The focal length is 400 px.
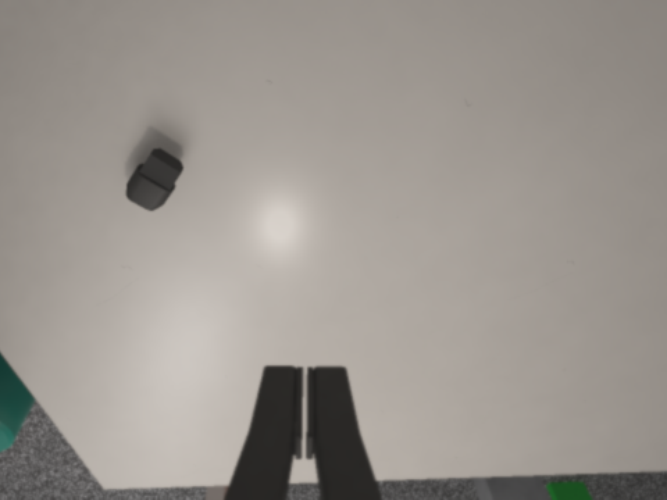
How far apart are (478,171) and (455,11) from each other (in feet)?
0.27

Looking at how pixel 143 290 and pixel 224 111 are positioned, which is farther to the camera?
pixel 143 290

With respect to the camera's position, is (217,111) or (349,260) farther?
(349,260)

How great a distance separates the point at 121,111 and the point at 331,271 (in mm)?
150

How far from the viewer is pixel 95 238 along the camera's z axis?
0.23 m

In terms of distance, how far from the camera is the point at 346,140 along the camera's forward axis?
20.6 centimetres

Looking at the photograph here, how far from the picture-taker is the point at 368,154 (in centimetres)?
21.2

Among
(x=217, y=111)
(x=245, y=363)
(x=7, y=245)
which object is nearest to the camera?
(x=217, y=111)

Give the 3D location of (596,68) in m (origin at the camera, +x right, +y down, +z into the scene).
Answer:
(0.122, -0.085, 0.197)

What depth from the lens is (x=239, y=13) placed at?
16.4 centimetres

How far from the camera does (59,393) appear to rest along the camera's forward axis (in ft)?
1.06

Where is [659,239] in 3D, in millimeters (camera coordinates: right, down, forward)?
(207, -6, 271)

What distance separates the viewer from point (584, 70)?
0.644 ft

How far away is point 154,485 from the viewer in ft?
1.48

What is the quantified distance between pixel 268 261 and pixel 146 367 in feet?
0.49

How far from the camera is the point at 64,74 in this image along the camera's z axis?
171 mm

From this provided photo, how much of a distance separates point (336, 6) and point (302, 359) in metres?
0.24

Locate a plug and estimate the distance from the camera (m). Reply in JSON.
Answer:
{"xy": [154, 179], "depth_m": 0.195}
